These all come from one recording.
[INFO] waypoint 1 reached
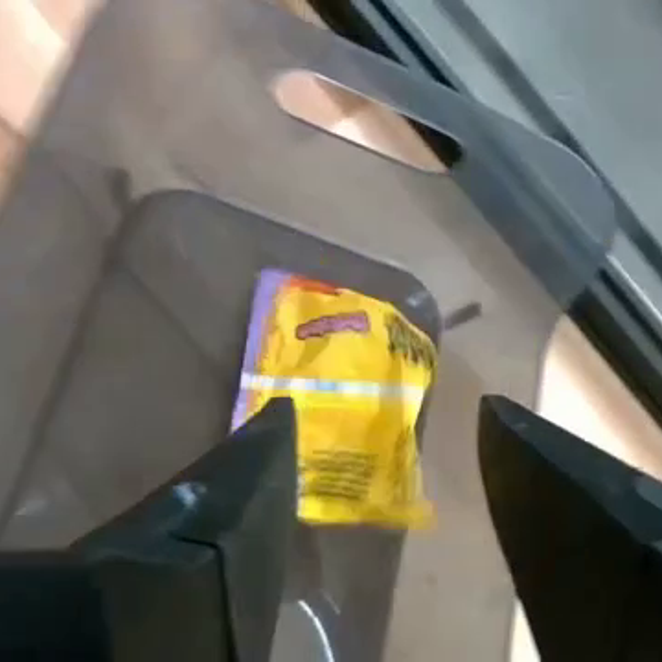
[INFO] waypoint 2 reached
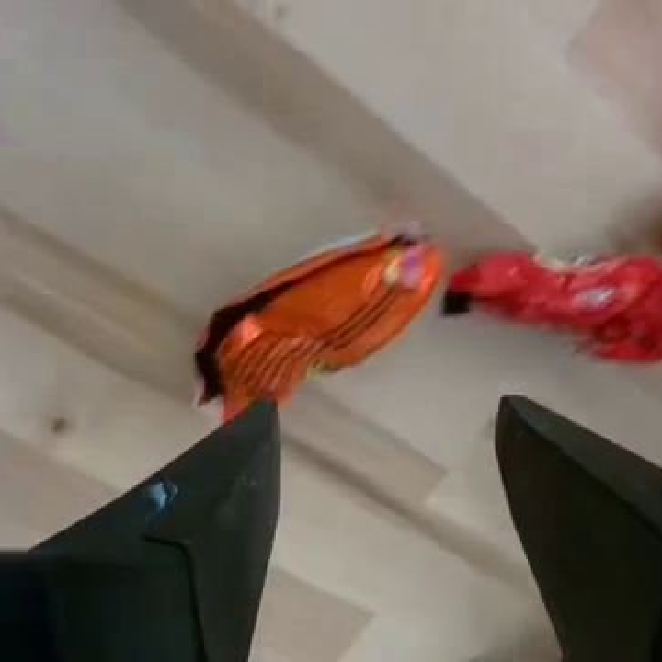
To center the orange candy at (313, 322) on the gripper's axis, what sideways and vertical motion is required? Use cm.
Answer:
left by 2.0 cm, up by 0.2 cm
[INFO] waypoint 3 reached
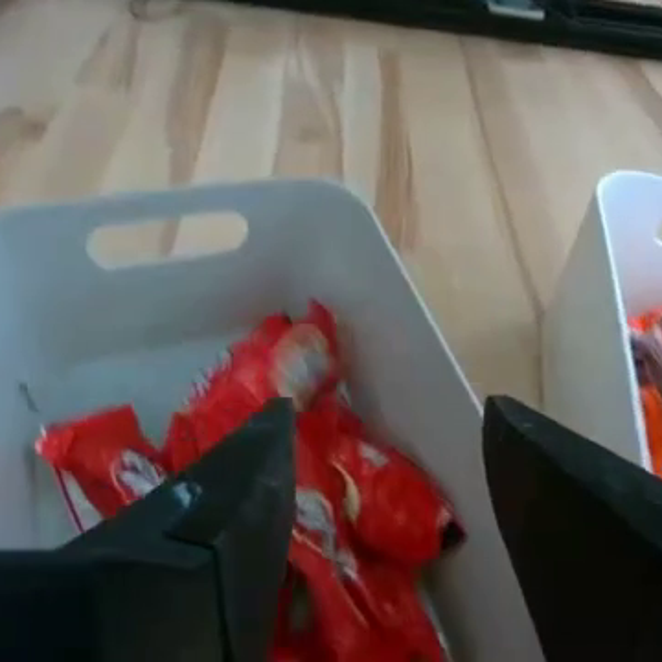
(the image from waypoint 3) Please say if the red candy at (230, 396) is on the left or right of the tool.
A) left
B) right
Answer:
A
